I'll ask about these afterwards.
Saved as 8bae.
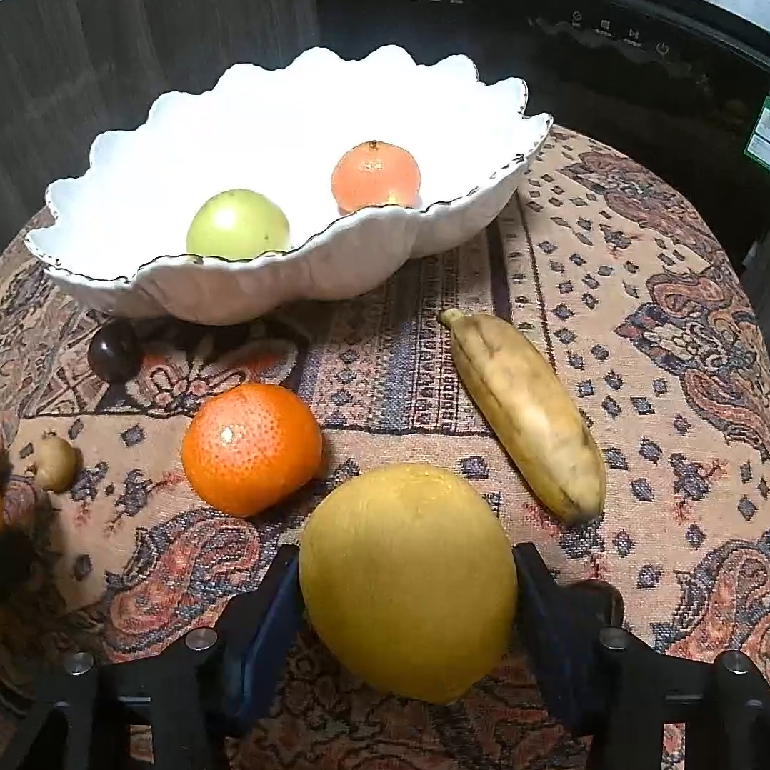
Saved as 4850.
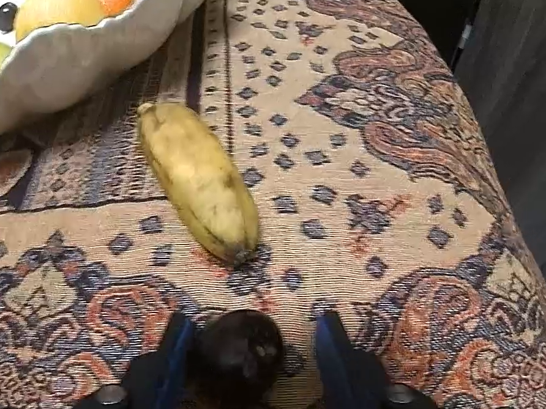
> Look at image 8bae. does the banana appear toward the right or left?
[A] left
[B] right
[B]
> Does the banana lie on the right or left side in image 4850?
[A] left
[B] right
[A]
